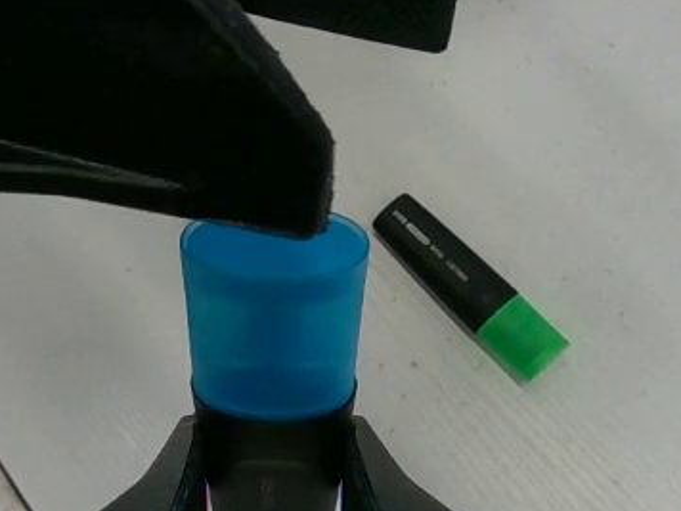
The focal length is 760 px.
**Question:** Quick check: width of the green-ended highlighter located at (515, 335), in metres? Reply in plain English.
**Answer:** The breadth of the green-ended highlighter located at (515, 335) is about 0.027 m.

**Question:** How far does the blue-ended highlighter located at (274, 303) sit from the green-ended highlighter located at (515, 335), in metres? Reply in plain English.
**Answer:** Going straight from the green-ended highlighter located at (515, 335) to the blue-ended highlighter located at (274, 303) covers 0.252 m.

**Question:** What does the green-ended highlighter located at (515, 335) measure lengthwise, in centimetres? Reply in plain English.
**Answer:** Physically, the green-ended highlighter located at (515, 335) is about 10.4 cm in length.

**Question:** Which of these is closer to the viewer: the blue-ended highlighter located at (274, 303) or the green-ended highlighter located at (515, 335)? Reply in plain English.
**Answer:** Measured from the camera, the closer of the blue-ended highlighter located at (274, 303) and the green-ended highlighter located at (515, 335) is the blue-ended highlighter.

